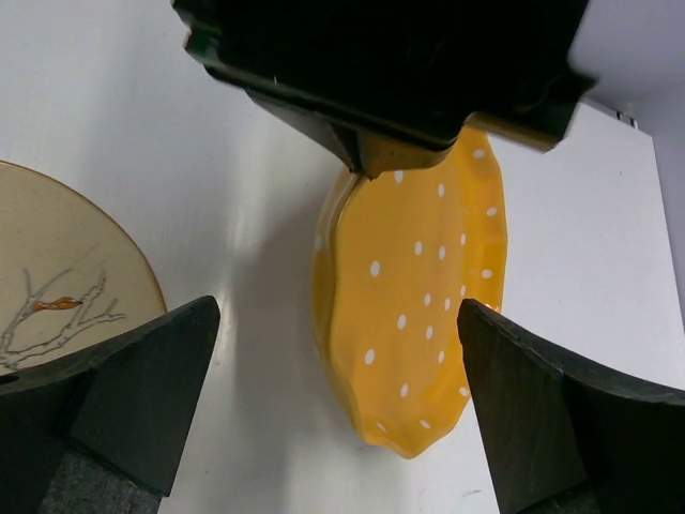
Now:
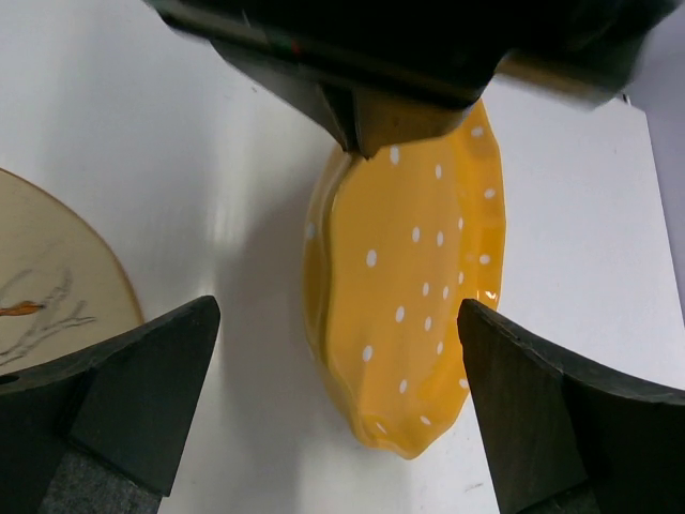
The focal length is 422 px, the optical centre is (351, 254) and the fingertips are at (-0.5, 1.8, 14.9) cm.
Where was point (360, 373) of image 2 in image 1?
[362, 374]
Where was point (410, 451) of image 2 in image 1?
[409, 450]
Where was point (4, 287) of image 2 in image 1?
[48, 284]
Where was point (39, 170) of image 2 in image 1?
[79, 177]
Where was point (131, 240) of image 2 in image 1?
[159, 242]
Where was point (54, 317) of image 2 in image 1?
[89, 313]
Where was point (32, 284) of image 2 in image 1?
[72, 282]
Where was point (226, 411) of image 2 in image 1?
[236, 408]
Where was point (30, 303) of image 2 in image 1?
[69, 299]
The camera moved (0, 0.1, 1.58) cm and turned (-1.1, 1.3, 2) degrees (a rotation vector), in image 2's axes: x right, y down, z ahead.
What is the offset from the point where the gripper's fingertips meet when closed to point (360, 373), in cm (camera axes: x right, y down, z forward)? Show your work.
Same point in image 1: (362, 374)
Lens distortion: small
Corrected for the turn = (362, 374) rotated by (1.1, -1.3, -2) degrees = (356, 365)
Disparity in y = 365 - 373 = -8 px, too small to triangulate
Estimated depth ≈ 19.0 cm
Right of the camera = (x - centre x) * depth / focal length = (360 - 351) * 19.0 / 422 = 0.4 cm
Down from the camera = (y - centre y) * depth / focal length = (373 - 254) * 19.0 / 422 = 5.4 cm
From the fingertips = (right, down, depth) - fingertips = (0.4, 5.4, 19.0) - (-0.5, 1.8, 14.9) = (0.9, 3.6, 4.1) cm
Between the fingers? no
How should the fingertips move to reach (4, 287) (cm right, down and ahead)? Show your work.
Same point in image 1: (48, 284)
Lens distortion: small
Corrected for the turn = (48, 284) rotated by (1.1, -1.3, -2) degrees = (35, 287)
Disparity in x = 35 - 4 = 31 px
Pixels from centre = 35 - 351 = -316 px
Depth = (focal length * move right - pixels from centre * move ahead) / disparity = (422 * 0 - (-316) * 1.58) / 31 = (0 - (-499.28)) / 31 = 499.28 / 31 = 16.1 cm
Right of the camera ≈ -13.4 cm
Down from the camera ≈ 1.3 cm
From the fingertips = (right, down, depth) - fingertips = (-13.4, 1.3, 16.1) - (-0.5, 1.8, 14.9) = (-12.9, -0.5, 1.2) cm
Between the fingers? no
